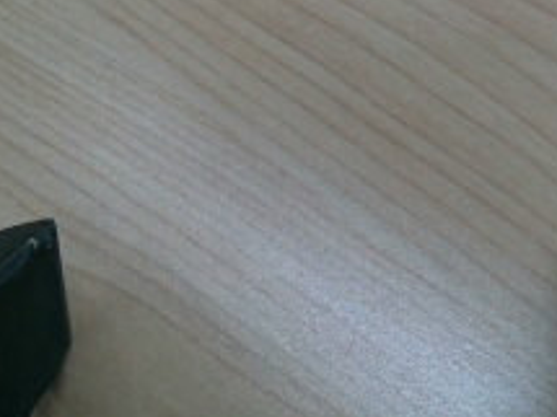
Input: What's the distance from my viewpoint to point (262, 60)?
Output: 4.9in
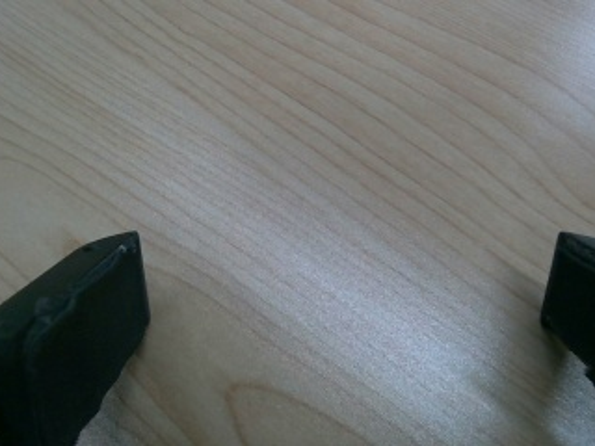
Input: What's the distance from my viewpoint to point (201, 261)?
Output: 4.1in
